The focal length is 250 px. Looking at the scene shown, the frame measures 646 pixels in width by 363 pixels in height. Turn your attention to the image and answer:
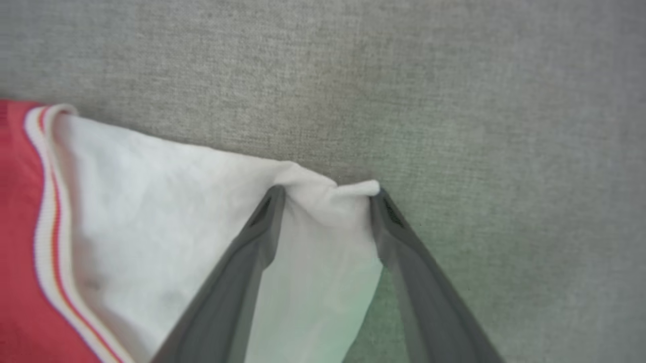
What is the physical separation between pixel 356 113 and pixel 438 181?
4.3 cm

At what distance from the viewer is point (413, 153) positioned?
0.10m

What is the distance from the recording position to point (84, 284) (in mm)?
93

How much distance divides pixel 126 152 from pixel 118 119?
0.01 metres

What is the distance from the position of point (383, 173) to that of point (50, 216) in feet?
0.41

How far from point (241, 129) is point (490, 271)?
11.9 cm

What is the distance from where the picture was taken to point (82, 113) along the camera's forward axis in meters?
0.09

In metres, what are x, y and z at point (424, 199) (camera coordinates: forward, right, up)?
(0.098, 0.041, -0.008)

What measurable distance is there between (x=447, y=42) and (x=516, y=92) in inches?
1.38

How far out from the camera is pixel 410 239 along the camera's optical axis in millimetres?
78

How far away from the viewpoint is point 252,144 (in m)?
0.09

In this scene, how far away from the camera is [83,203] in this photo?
0.286ft

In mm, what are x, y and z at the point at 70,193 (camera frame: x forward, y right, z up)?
(86, -92, -5)

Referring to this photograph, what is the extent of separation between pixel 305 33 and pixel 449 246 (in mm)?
100

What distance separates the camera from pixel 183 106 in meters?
0.09

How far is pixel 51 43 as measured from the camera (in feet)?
0.27

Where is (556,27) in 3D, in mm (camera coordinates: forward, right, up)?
(94, 95, 62)

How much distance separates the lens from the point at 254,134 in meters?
0.09
